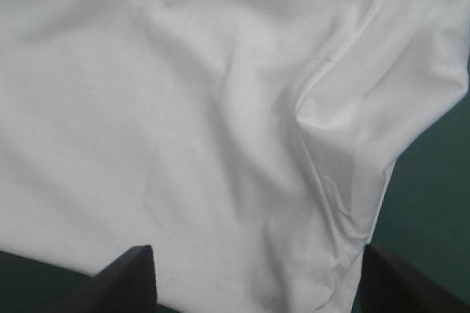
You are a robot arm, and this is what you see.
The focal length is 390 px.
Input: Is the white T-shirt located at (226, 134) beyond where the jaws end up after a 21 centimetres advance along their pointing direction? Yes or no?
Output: no
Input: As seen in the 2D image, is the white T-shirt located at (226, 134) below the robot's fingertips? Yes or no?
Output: no
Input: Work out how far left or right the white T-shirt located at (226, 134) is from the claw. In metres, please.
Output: left: 0.018 metres
